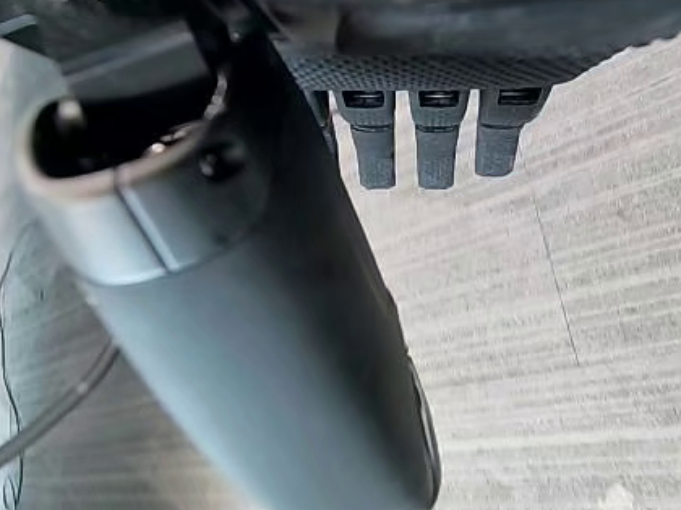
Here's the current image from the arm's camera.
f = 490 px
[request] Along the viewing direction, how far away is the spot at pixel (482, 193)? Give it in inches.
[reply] 28.4 inches
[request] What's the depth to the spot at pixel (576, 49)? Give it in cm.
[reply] 6.0 centimeters
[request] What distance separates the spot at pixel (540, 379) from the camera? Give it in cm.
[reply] 64.7 centimeters
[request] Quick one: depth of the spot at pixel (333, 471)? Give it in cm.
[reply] 6.9 centimeters
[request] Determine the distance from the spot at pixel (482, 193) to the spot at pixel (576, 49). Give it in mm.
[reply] 690 millimeters
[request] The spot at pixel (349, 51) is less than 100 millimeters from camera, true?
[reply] yep
